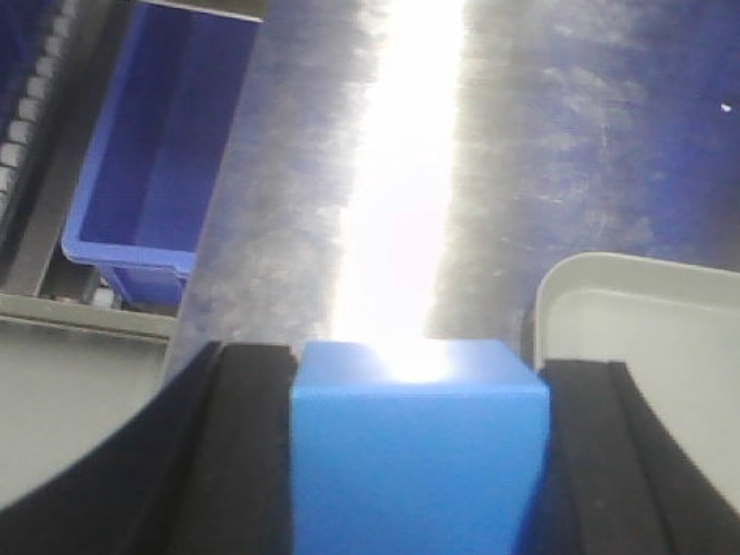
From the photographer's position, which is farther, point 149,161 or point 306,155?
point 149,161

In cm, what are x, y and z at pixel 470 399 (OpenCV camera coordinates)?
(1.3, 1.6, 10.1)

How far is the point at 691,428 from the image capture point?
30.0cm

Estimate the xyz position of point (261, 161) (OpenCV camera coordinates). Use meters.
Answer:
(-0.048, -0.052, 0.347)

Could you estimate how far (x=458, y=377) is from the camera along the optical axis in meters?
0.104

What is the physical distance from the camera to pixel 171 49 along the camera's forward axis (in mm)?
964

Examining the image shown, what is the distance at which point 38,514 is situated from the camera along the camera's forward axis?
7.6cm

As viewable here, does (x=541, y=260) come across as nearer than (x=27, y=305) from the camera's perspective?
Yes

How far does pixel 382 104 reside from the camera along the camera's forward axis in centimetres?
37.4

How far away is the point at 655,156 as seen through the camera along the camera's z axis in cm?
37.6

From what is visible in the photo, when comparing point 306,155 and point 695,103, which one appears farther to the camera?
point 695,103

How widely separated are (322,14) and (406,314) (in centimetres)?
18.0

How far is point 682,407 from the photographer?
0.304 m

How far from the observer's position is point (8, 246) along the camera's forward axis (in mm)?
897

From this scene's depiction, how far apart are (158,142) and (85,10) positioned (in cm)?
25.7

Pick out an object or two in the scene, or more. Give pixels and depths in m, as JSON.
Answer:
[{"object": "blue block", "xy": [414, 514], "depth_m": 0.105}, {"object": "brushed-steel worktop", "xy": [540, 136], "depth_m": 0.375}, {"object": "tray", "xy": [729, 369], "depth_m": 0.313}]

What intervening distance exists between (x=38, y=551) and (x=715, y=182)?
0.366 meters

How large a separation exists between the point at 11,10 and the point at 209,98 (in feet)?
0.790
